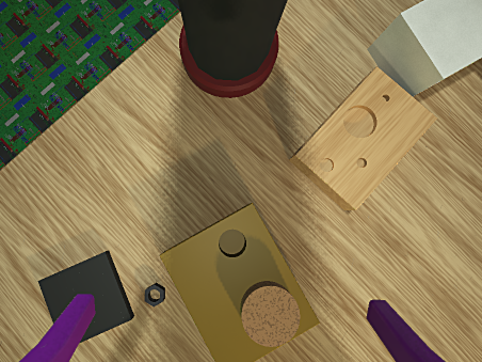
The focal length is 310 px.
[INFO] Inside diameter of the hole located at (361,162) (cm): 0.9
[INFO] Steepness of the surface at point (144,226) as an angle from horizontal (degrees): 0
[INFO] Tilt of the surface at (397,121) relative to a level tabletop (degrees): 0
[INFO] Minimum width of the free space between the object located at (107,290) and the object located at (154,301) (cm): 1.5
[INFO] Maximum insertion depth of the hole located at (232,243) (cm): 1.9
